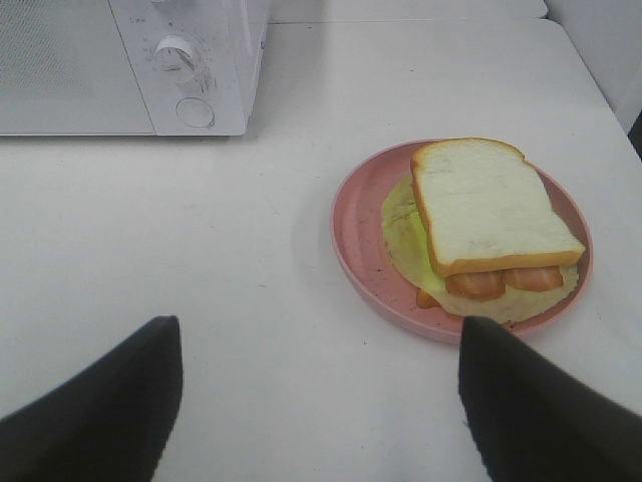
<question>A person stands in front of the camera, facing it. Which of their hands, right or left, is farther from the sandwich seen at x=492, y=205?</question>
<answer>right</answer>
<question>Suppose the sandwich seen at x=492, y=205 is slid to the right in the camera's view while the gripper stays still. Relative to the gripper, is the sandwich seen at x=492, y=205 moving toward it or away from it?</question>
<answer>away from it</answer>
